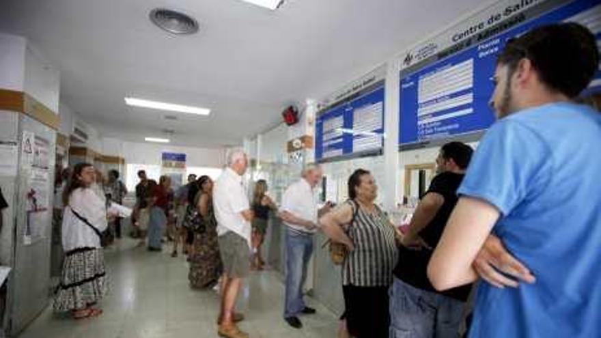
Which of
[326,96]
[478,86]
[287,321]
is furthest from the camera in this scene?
[326,96]

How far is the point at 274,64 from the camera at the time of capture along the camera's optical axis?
3188 millimetres

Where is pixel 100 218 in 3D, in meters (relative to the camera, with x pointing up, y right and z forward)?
(-0.45, -1.82, 3.02)

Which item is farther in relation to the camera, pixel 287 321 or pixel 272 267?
pixel 272 267

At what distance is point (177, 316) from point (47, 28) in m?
2.69

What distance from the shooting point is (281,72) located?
3398mm

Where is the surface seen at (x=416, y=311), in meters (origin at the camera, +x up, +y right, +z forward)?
(-0.65, 0.53, 1.51)

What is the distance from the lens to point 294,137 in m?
4.86

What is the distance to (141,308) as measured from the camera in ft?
10.9

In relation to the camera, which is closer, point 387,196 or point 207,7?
point 207,7

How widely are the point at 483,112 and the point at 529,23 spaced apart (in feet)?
1.74

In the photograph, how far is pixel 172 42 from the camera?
2801mm

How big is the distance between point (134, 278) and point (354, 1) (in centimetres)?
416

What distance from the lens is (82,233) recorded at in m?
2.94

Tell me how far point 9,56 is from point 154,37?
1219mm

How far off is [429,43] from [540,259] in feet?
7.51

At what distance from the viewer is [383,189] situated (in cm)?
298

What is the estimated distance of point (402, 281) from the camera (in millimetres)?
1586

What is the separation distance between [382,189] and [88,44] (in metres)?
2.88

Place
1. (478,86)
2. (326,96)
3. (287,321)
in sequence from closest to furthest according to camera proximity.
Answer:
(478,86) → (287,321) → (326,96)

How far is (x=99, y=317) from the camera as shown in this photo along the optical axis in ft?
10.0

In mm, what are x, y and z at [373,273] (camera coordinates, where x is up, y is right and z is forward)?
(-644, 449, 2045)

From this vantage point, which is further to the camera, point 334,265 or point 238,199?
point 334,265
